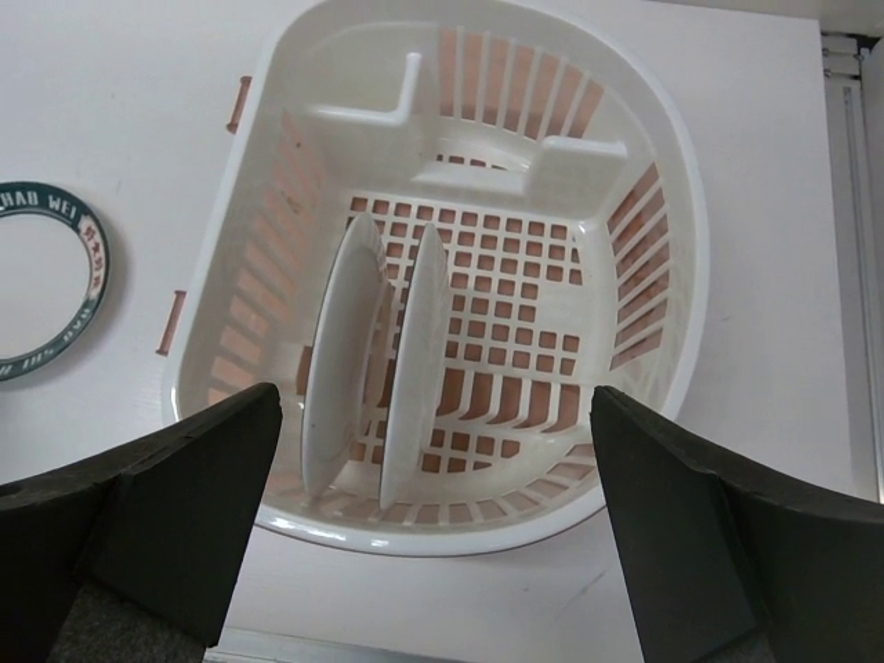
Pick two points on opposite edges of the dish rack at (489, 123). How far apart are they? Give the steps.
Real size: about 32.2 cm
Opposite edges: (214, 211), (695, 357)
Size in the image = sqrt((695 - 214)^2 + (357 - 211)^2) = 503 px
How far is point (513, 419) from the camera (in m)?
0.441
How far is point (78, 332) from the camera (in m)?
0.481
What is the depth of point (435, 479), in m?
0.458
